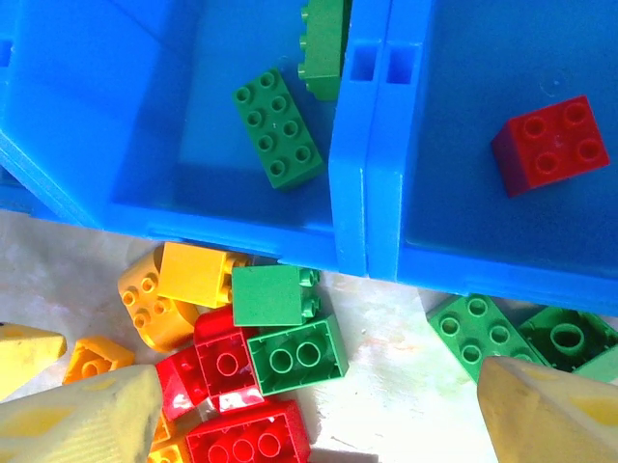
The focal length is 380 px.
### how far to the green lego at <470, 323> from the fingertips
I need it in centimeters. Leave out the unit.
12

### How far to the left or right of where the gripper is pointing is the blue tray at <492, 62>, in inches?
4 to the right

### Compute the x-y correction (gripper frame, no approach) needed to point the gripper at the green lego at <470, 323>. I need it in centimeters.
8 to the right, 5 down

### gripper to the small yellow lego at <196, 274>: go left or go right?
left

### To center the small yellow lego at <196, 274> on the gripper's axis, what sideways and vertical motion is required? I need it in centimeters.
7 to the left, 4 down

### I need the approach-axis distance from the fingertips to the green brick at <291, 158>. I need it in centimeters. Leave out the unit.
14

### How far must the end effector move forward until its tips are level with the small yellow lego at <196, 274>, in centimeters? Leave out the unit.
11

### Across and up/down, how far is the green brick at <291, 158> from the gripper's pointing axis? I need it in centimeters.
1 to the left, 2 up

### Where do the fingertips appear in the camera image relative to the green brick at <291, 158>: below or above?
below

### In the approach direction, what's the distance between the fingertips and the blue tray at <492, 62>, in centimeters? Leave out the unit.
15

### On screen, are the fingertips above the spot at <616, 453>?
yes

